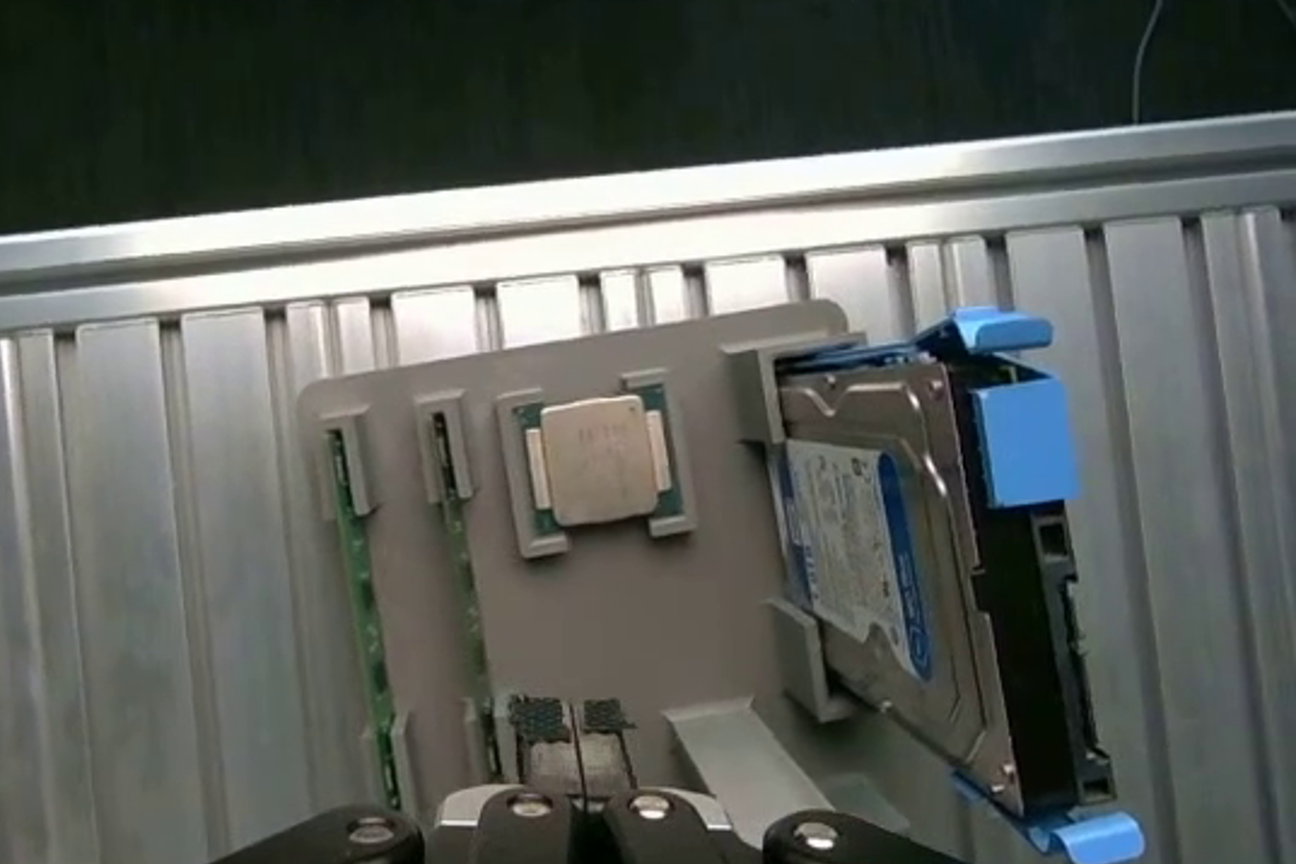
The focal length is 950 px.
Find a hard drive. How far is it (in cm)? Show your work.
Position in the image: (935, 568)
Edge pixels: (909, 357), (962, 776)
Size in the image = √((962 - 909)² + (776 - 357)²) = 422 px
Physical size ≈ 10.2 cm
Depth = focal length × physical size / size in the image = 950 × 10.2 / 422 = 23.0 cm
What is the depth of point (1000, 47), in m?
1.26
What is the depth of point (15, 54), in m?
1.20
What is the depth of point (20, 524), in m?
0.35
